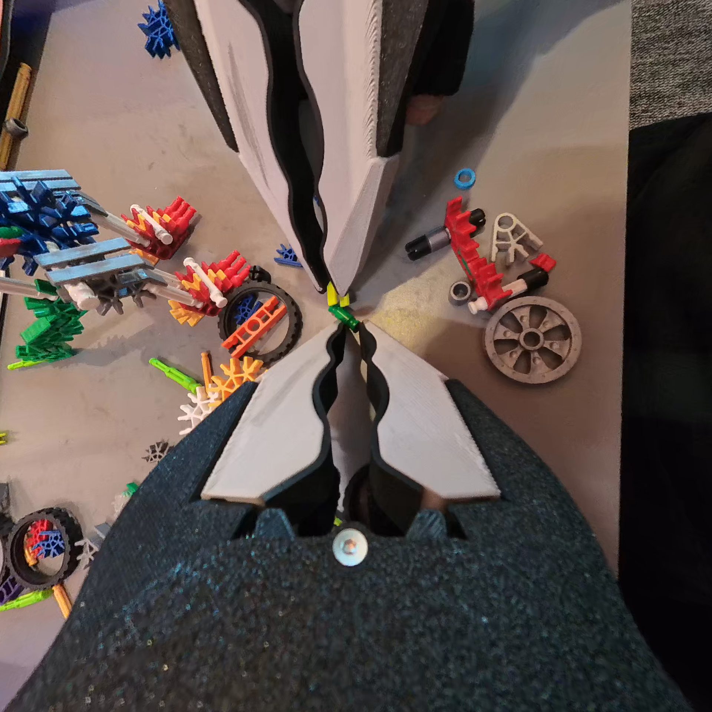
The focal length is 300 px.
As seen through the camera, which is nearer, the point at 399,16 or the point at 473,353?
the point at 399,16

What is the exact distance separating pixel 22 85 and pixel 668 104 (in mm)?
1276

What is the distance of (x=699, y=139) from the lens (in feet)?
0.430

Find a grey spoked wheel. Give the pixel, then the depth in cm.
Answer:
(533, 339), 13.4 cm

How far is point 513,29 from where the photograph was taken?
0.152m

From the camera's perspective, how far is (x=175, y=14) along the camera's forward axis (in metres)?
0.096

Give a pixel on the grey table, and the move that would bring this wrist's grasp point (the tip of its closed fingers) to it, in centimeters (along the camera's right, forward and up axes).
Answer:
[424, 308], offset (3.4, -0.4, 0.8)

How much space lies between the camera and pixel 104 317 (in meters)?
0.190

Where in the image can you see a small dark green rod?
(344,316)

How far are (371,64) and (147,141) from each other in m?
0.196

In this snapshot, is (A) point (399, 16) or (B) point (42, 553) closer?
(A) point (399, 16)

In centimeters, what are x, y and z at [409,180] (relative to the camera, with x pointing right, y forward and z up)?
(2.8, 15.6, 9.2)

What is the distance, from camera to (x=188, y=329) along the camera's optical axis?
176mm

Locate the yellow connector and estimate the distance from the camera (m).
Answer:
(334, 296), 0.147 m

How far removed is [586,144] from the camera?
139 mm

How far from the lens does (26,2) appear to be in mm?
241

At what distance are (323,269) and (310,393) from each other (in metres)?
0.074

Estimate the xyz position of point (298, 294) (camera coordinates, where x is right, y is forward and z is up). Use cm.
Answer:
(-3.2, 16.3, 3.4)

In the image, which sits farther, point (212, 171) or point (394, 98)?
point (212, 171)

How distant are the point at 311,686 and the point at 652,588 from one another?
0.155 metres

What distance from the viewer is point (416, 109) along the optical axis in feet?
0.338
